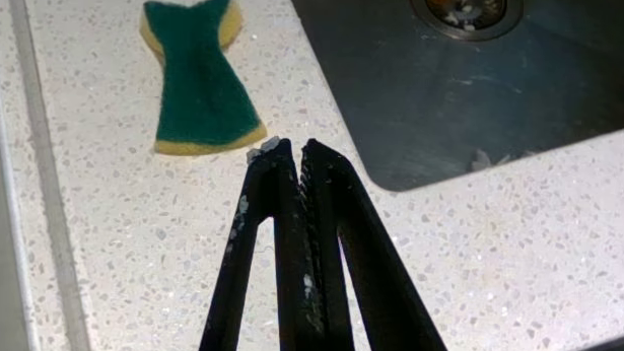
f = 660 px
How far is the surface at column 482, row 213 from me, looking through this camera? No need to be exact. 34 cm
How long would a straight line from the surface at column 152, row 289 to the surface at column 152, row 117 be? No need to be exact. 9 cm
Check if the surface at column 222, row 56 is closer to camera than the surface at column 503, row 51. yes
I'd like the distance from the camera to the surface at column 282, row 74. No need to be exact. 37 cm
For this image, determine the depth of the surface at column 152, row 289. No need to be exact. 30 cm
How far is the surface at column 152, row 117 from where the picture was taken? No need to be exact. 34 cm
